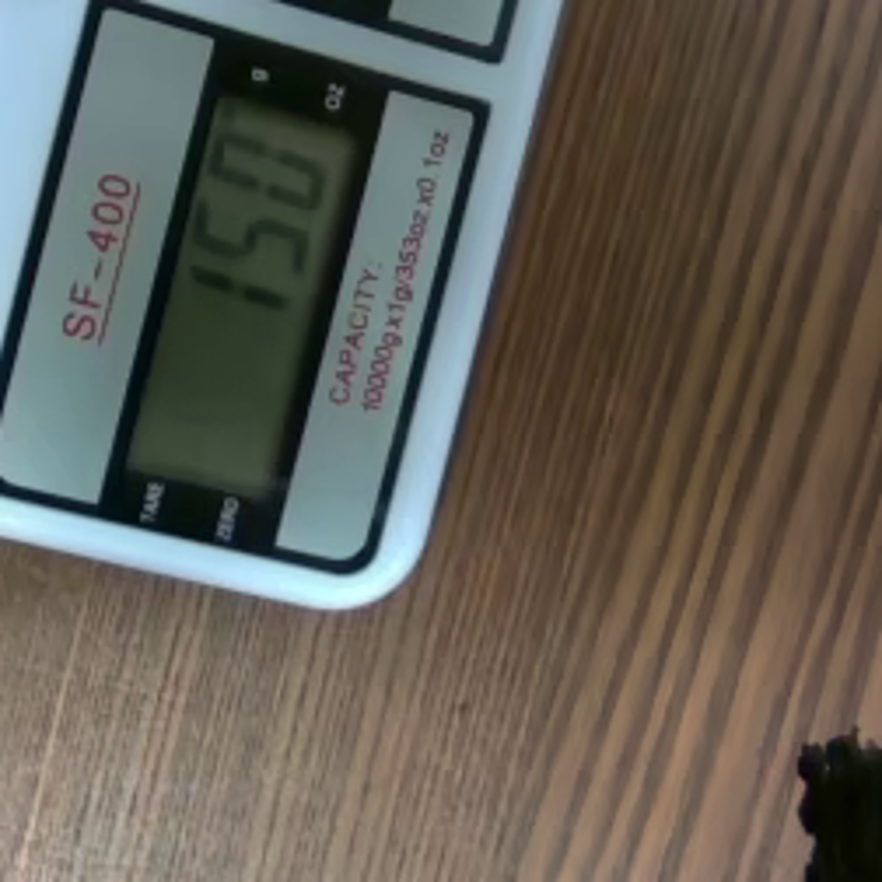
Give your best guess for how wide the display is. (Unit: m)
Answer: 0.021m
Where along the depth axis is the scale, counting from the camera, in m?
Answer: 0.151m
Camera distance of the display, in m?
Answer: 0.154m
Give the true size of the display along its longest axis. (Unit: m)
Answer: 0.051m
